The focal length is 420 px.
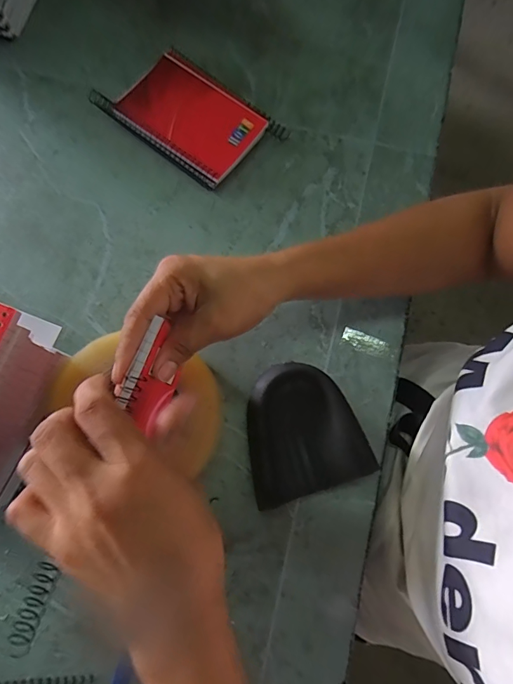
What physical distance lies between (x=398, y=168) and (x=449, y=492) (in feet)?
1.031

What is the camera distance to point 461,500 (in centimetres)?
23.4

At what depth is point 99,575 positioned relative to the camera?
191 mm

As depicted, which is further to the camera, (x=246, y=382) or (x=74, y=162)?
(x=74, y=162)

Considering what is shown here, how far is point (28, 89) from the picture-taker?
441 mm

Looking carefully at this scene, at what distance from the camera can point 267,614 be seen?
331 mm

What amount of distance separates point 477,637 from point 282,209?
0.348 m

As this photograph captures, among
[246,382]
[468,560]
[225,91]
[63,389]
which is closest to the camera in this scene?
[468,560]

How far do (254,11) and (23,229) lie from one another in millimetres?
334

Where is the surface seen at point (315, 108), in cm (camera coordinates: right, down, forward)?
(5.9, -23.5, 41.9)

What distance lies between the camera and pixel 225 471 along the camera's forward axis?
35.1 centimetres

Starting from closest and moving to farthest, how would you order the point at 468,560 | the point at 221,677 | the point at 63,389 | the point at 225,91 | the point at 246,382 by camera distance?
the point at 221,677
the point at 468,560
the point at 63,389
the point at 246,382
the point at 225,91

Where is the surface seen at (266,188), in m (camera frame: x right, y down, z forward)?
(0.010, -0.150, 0.405)

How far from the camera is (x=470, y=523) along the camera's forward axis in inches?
8.84

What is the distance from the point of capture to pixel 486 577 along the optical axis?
20.4 centimetres

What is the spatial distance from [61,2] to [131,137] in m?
0.188

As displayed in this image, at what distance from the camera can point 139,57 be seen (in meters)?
0.435

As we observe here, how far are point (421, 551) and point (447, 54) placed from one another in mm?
473

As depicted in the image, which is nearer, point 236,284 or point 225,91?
point 236,284

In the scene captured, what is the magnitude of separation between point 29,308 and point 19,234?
7.4cm

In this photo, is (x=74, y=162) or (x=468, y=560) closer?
(x=468, y=560)

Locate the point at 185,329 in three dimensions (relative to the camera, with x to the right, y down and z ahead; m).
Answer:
(-0.045, -0.008, 0.264)

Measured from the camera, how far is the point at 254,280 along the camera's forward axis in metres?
0.262
